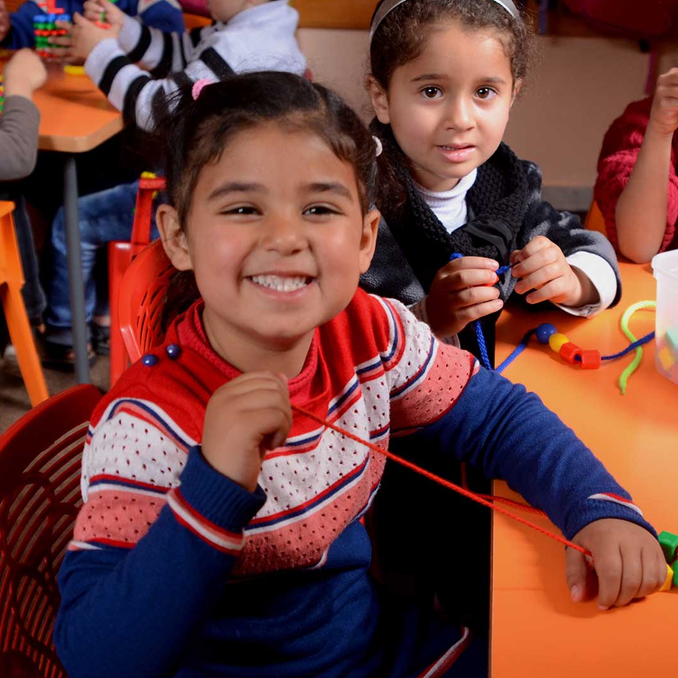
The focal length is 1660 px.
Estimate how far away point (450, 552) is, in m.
1.86
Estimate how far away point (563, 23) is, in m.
3.77
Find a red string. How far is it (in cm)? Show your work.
Position in the image: (454, 487)
Endpoints: (292, 408), (591, 553)
Apparent size = sqrt((591 - 292)^2 + (553 - 408)^2) = 332 px
True size ≈ 28.4 cm
Distance = focal length * true size / apparent size = 1660 * 28.4 / 332 = 142.0 cm
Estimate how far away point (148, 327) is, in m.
1.62
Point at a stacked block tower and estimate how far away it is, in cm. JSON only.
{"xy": [48, 6], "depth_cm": 287.2}
